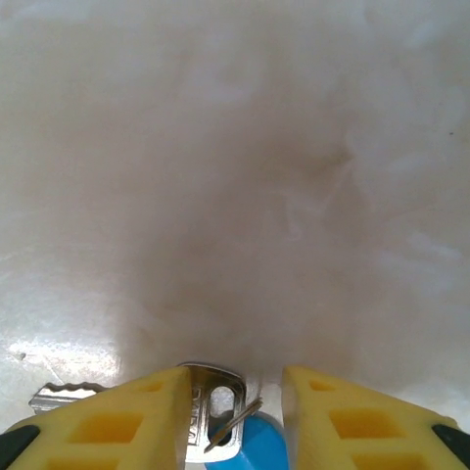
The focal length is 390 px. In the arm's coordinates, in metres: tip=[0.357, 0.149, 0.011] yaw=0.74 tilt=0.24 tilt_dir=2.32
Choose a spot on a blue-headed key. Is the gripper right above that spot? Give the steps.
Blue-headed key: pixel (265, 446)
Spot straight below the gripper: (237, 377)
Gap right in the image: about 0.007 m
Gap up in the image: about -0.019 m
Image right, in the arm's axes = (cos(yaw), sin(yaw)) = (cos(0.74), sin(0.74)) = (0.738, 0.674)
Image up, in the arm's axes = (-sin(yaw), cos(yaw)) = (-0.674, 0.738)
Move = gap right * image right + gap up * image up = 0.007 * (0.738, 0.674) + (-0.019) * (-0.674, 0.738) = (0.018, -0.009) m
Target = tip + move = (0.357, 0.149) + (0.018, -0.009) = (0.375, 0.140) m
Distance to move = sqrt(0.018^2 + (-0.009)^2) = 0.02012 m
Lined up (within 0.02 m)? 0.02012 >= 0.02, so no
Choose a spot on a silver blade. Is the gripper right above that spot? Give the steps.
Silver blade: pixel (59, 397)
Spot straight below the gripper: (237, 377)
Gap right in the image: about -0.045 m
Gap up in the image: about -0.005 m
Image right, in the arm's axes = (cos(yaw), sin(yaw)) = (cos(0.74), sin(0.74)) = (0.738, 0.674)
Image up, in the arm's axes = (-sin(yaw), cos(yaw)) = (-0.674, 0.738)
Move = gap right * image right + gap up * image up = -0.045 * (0.738, 0.674) + (-0.005) * (-0.674, 0.738) = (-0.030, -0.034) m
Target = tip + move = (0.357, 0.149) + (-0.030, -0.034) = (0.327, 0.115) m
Distance to move = sqrt((-0.030)^2 + (-0.034)^2) = 0.045 m
Lined up (within 0.02 m)? 0.045 >= 0.02, so no
